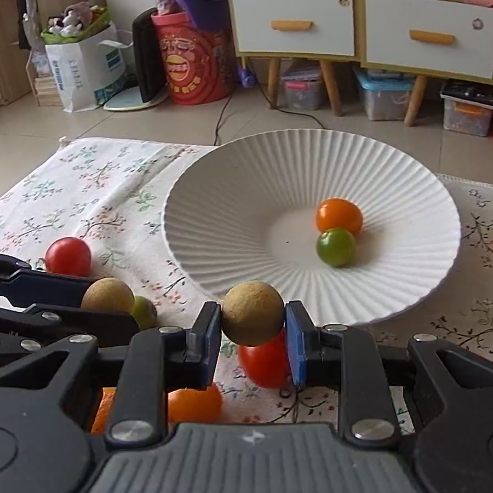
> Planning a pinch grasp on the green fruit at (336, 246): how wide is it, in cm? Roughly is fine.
3 centimeters
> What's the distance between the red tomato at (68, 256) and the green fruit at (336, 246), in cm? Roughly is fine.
20 centimeters
